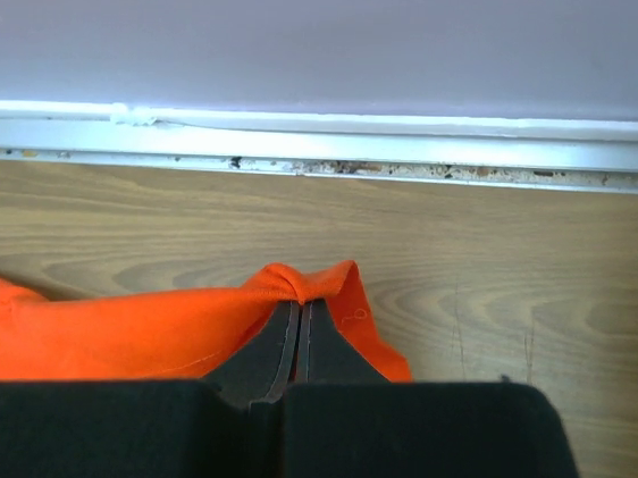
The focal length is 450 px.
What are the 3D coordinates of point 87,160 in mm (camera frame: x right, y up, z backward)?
(-142, 48, -274)

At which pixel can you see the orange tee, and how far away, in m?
(127, 327), 0.211 m

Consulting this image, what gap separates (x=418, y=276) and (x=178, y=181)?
141 mm

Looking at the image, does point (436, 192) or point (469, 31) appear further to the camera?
point (436, 192)

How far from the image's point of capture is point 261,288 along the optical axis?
16.2 centimetres

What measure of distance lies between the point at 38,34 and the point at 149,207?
0.318ft

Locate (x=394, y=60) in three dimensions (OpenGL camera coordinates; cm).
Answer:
(3.4, 8.1, -20.4)

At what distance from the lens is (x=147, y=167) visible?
25.6cm

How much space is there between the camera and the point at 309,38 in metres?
0.20

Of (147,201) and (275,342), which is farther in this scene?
(147,201)

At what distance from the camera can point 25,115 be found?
0.29 meters

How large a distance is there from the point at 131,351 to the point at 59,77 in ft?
0.53

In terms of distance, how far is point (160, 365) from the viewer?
0.21m

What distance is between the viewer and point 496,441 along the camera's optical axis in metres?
0.03

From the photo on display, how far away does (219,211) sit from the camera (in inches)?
9.54

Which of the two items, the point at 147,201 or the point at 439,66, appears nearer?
the point at 439,66

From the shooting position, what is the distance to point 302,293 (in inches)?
5.56

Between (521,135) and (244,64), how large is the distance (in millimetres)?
145
